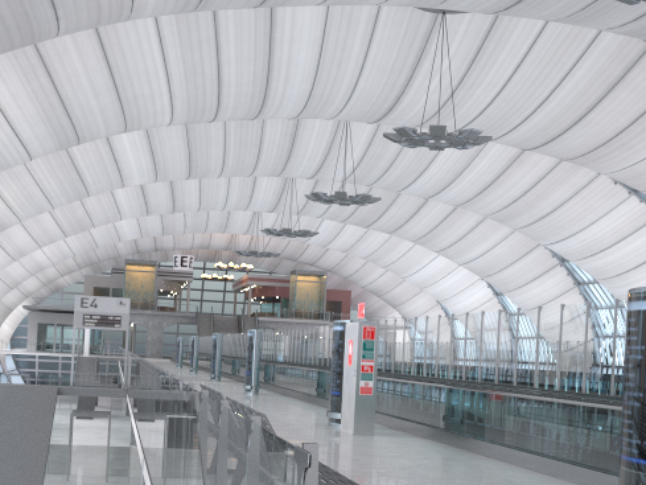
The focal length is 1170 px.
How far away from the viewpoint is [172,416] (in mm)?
7606

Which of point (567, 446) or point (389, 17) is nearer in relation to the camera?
point (567, 446)

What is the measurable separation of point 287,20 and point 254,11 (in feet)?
4.54

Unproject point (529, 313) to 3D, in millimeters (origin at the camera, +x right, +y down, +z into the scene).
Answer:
(3360, 1169, 19110)

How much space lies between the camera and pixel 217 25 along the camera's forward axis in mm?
44205

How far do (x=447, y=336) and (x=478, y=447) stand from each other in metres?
7.80

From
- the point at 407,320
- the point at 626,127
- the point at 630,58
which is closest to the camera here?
the point at 407,320

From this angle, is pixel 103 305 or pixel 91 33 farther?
pixel 91 33

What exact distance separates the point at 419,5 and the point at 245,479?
34896mm

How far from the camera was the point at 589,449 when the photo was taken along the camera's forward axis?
1254 cm

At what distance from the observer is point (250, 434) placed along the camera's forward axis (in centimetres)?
333

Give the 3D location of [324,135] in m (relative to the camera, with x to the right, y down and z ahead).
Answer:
(0.07, -5.83, 64.99)

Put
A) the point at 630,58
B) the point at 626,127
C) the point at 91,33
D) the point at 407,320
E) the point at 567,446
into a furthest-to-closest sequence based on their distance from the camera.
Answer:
the point at 626,127
the point at 630,58
the point at 91,33
the point at 407,320
the point at 567,446

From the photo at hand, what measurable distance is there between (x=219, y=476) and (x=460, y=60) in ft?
145

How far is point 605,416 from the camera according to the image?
1221 centimetres

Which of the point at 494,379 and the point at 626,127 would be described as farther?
the point at 626,127

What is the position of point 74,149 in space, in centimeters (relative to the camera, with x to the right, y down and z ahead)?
(-1317, -487, 6257)

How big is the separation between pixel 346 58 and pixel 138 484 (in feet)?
68.5

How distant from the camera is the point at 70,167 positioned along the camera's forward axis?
209ft

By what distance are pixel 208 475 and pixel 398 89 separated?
45.2 metres

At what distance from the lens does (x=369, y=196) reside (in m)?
59.8

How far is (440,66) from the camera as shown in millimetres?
47544

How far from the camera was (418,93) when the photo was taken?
49.4 metres
